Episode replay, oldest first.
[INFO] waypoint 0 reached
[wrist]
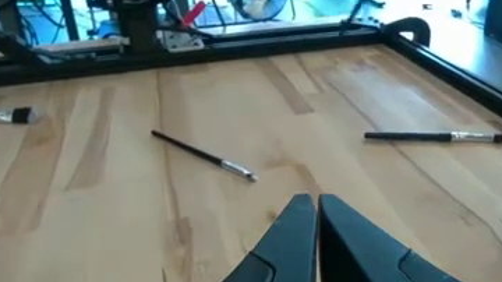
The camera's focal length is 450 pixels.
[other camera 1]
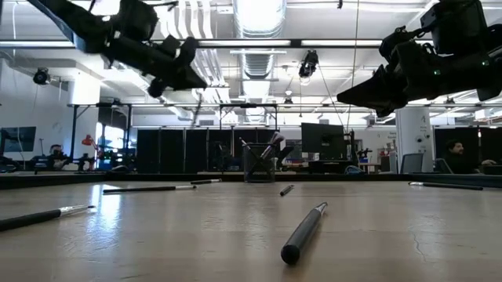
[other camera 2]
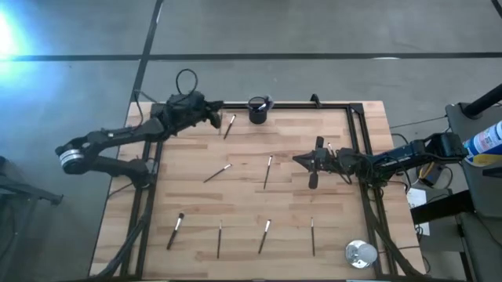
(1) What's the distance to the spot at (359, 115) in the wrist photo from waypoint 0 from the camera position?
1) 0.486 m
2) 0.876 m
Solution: 1
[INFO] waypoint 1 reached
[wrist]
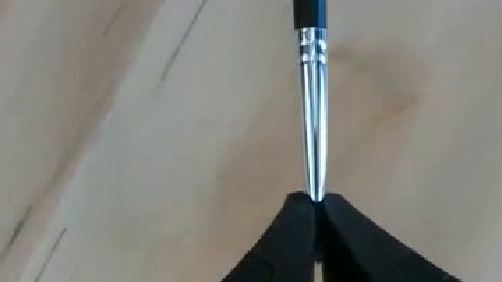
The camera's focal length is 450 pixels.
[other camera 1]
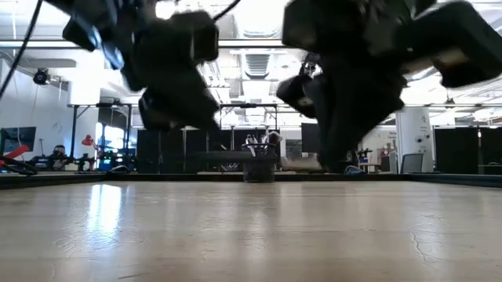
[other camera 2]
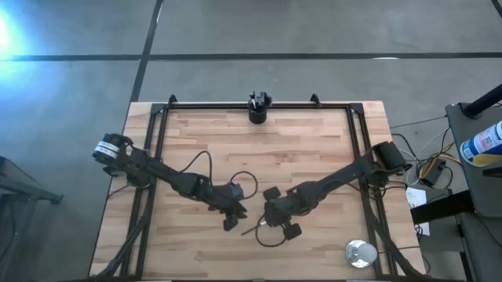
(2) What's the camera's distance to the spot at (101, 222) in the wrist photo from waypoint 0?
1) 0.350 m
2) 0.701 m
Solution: 1
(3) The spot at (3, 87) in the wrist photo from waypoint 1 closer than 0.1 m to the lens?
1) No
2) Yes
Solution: 1
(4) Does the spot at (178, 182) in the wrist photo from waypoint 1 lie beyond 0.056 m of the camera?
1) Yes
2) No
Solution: 1
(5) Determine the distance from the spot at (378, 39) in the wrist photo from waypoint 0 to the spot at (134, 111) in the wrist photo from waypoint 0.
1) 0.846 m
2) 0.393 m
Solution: 2
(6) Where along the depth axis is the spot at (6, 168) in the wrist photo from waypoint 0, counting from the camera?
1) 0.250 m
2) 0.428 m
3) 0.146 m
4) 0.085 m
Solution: 2
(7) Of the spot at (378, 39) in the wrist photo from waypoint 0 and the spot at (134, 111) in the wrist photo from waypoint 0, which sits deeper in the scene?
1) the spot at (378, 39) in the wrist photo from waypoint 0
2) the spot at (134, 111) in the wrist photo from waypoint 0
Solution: 1
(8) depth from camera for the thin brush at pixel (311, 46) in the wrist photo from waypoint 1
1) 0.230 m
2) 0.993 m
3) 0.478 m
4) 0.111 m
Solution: 4
